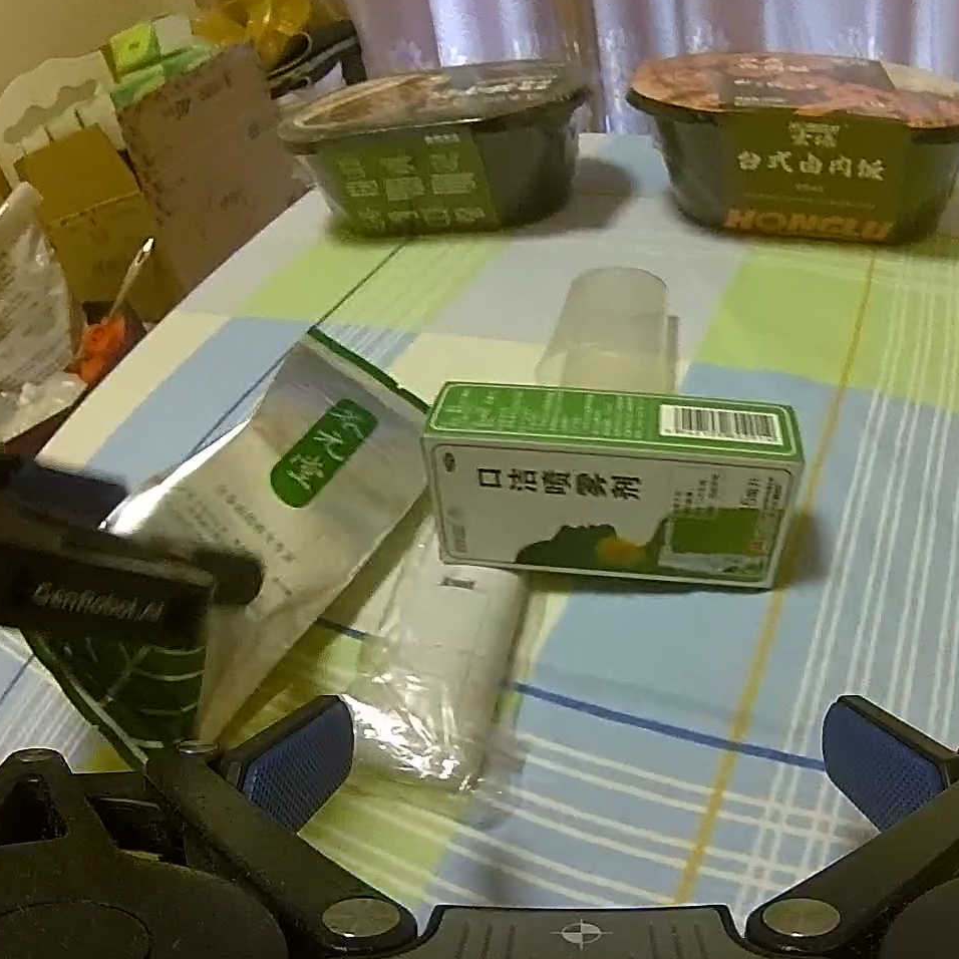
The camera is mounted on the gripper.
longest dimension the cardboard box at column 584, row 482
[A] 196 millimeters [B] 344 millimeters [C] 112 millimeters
[C] 112 millimeters
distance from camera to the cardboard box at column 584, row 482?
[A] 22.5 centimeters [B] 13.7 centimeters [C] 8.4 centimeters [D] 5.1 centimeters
[A] 22.5 centimeters
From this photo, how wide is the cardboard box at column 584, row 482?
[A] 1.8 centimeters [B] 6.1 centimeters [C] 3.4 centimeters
[B] 6.1 centimeters
